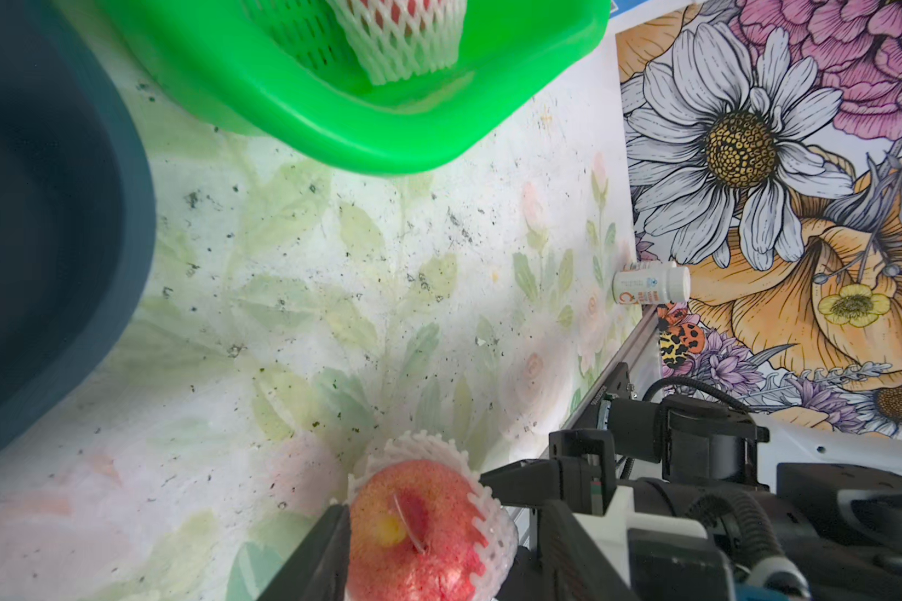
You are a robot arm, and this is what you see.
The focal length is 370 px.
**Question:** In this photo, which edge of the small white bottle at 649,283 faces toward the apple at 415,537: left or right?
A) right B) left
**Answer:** B)

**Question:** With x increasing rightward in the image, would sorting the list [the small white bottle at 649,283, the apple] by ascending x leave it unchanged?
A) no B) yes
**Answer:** A)

